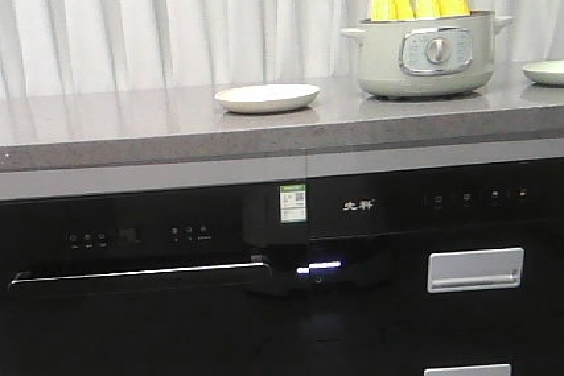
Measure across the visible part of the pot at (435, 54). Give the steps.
Physical size ≈ 22.9 cm
Opposite edges: (358, 61), (494, 50)
Apparent size = √((494 - 358)² + (61 - 50)²) = 136 px
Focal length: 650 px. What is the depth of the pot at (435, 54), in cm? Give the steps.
Depth = focal length · physical size / apparent size = 650 · 22.9 / 136 = 109.4 cm
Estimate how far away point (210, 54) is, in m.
1.606
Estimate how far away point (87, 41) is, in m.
1.583
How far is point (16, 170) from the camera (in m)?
1.062
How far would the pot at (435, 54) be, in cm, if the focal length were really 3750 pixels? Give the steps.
Depth = focal length · physical size / apparent size = 3750 · 22.9 / 136 = 631.4 cm
